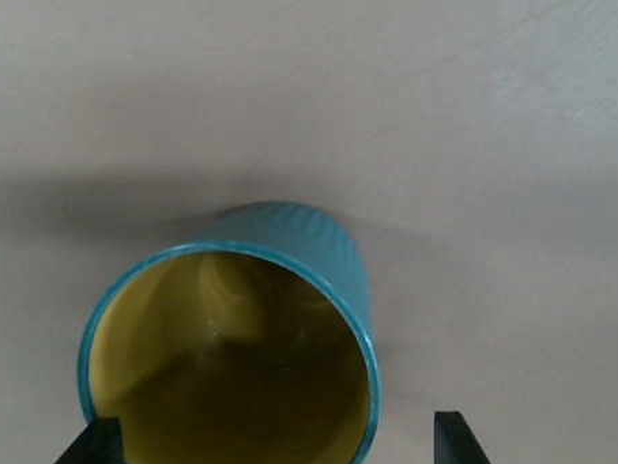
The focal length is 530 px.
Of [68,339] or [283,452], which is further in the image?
[68,339]

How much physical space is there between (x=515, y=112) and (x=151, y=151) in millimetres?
149

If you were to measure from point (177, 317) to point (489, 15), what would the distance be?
16.8cm

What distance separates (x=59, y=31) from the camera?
21.7cm

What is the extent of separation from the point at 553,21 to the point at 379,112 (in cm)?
7.4

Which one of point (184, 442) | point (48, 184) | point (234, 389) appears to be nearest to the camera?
point (184, 442)

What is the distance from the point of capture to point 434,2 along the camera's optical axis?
0.203 metres

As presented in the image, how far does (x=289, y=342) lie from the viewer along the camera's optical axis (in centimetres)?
22.3

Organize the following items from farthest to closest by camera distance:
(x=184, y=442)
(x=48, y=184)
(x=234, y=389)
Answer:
(x=48, y=184) → (x=234, y=389) → (x=184, y=442)

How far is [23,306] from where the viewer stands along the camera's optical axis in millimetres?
241

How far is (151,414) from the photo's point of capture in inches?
6.68

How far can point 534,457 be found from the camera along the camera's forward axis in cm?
23.2

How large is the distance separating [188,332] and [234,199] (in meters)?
0.058

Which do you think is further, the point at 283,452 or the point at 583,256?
the point at 583,256

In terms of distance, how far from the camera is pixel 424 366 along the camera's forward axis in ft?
0.755

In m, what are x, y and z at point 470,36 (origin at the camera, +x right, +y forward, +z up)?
(0.063, 0.204, 0.077)

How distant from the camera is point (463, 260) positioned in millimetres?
220

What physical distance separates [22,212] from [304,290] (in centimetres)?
13.0

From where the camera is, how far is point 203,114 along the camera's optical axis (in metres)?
0.219

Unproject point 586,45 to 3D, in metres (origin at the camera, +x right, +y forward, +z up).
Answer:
(0.107, 0.200, 0.072)

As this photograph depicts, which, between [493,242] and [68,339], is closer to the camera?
[493,242]

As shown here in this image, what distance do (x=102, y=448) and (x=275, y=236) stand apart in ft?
0.241

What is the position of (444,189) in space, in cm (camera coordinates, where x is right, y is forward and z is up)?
(5.6, 21.5, 1.7)
